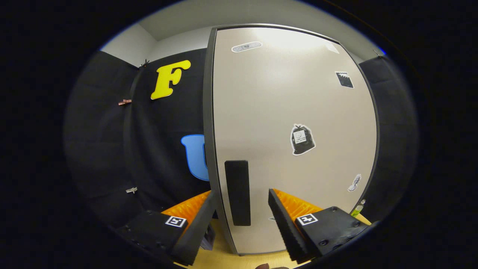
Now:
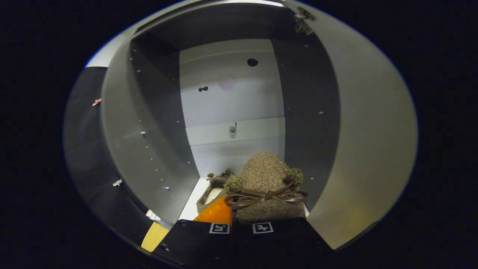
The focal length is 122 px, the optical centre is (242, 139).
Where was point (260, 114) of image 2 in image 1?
hidden
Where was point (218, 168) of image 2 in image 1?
hidden
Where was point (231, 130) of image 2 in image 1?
hidden
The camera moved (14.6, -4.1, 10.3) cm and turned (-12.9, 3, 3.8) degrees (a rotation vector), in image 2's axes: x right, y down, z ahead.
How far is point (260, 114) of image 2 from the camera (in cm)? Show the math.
In image 1: hidden, so can't triangulate
Depth ≈ 36.9 cm
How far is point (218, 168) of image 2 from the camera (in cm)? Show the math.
In image 1: hidden, so can't triangulate
Depth ≈ 43.8 cm
